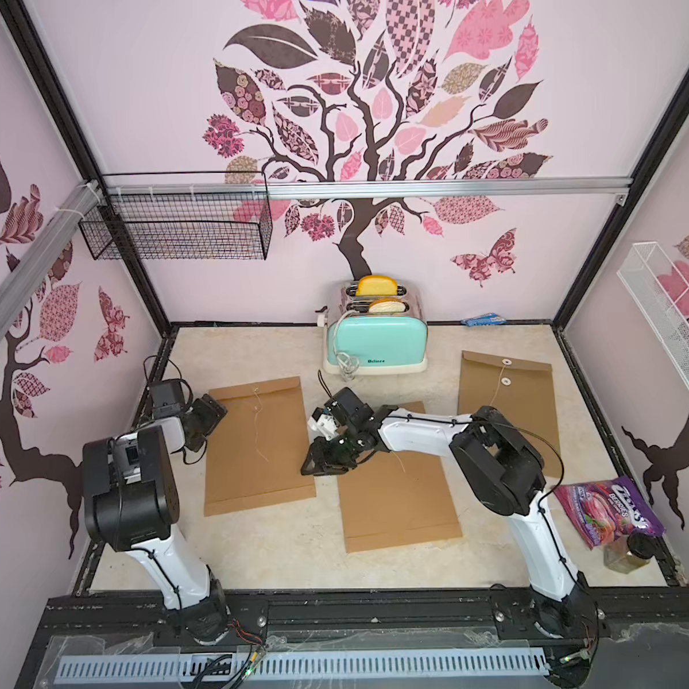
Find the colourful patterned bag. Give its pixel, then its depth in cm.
(606, 511), 84.8 cm
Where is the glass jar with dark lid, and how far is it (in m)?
(627, 554), 0.750 m
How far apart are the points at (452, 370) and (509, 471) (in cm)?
59.1
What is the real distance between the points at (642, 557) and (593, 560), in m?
0.104
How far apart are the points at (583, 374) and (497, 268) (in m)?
0.389
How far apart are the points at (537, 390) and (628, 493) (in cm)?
29.8
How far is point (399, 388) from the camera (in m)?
1.080
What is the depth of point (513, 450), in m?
0.578
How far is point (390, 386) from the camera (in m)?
1.091
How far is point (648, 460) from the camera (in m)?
0.940
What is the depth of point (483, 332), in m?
1.222
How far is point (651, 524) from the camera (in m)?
0.830
